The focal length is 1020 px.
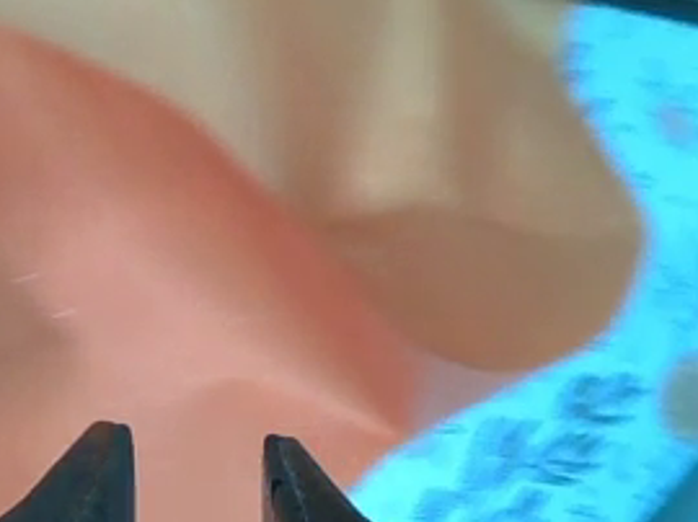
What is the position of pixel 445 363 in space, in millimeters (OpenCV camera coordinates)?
(27, 30, 304)

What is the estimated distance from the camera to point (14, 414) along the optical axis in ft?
0.817

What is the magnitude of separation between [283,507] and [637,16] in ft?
0.925

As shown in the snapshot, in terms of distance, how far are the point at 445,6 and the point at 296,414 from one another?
0.428 feet

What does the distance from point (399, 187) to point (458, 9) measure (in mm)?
58

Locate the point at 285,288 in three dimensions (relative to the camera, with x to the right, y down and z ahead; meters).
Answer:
(-0.018, 0.008, 0.286)

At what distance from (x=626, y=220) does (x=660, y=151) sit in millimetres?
29

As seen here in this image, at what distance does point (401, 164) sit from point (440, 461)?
8.9 cm

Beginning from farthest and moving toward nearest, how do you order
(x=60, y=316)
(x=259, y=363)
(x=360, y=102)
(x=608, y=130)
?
(x=608, y=130)
(x=360, y=102)
(x=259, y=363)
(x=60, y=316)

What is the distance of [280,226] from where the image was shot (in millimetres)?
286

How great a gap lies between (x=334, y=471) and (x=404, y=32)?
0.130m

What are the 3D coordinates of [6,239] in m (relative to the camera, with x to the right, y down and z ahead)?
(-0.088, -0.006, 0.252)

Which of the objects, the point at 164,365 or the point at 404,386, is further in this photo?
the point at 404,386

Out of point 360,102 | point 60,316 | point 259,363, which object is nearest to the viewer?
point 60,316

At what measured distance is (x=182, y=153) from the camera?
0.902ft

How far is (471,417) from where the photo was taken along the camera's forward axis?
0.312m

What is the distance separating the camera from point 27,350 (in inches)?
9.92

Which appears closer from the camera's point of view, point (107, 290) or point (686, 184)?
point (107, 290)

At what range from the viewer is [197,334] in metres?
0.274

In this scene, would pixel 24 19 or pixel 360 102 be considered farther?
pixel 360 102

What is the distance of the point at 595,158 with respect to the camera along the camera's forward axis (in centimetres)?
33.8

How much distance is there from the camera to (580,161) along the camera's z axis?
335 millimetres

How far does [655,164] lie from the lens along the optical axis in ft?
1.149
